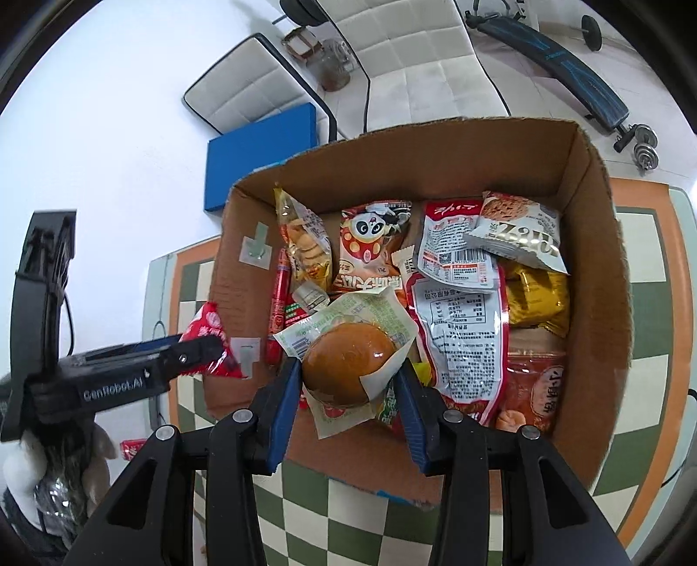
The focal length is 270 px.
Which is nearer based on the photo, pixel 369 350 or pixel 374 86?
pixel 369 350

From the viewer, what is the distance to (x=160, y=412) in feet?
1.843

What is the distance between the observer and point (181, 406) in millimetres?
499

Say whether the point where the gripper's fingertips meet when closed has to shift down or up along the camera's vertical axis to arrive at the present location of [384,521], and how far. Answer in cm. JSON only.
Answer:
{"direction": "down", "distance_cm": 25.6}

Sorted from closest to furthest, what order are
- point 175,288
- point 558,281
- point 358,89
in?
point 558,281 < point 175,288 < point 358,89

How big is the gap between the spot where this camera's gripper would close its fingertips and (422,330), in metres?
0.120

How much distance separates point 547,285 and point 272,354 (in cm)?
31.6

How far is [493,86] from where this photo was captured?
56.0 cm

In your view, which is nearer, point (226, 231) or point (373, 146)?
point (373, 146)

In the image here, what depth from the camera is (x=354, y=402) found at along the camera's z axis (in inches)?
4.08

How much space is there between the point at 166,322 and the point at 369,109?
90.6 centimetres

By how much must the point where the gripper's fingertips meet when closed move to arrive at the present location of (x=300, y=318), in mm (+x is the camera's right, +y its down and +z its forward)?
(-59, -6, 199)

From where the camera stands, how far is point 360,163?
23.2cm

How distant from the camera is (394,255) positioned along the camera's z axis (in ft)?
0.873

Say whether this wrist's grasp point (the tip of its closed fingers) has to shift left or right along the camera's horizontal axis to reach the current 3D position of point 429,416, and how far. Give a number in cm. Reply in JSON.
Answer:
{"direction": "right", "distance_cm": 2.5}

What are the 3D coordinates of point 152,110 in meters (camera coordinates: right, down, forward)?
(-0.713, -0.671, 0.606)

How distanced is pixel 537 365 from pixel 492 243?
11.5 cm

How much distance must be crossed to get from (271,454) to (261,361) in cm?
28.5

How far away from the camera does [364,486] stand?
0.153 metres

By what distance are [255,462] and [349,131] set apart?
1656 millimetres

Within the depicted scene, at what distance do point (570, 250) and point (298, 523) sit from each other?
50.9 centimetres

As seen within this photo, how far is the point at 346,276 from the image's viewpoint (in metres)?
0.277

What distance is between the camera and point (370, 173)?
24.4 centimetres

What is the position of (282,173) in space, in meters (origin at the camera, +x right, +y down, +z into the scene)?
(-0.068, -0.128, 0.258)

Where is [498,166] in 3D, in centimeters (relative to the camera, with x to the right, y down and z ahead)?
(13.5, -11.4, 19.4)

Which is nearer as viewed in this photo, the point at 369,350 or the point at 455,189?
the point at 369,350

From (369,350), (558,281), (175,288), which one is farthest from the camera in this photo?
(175,288)
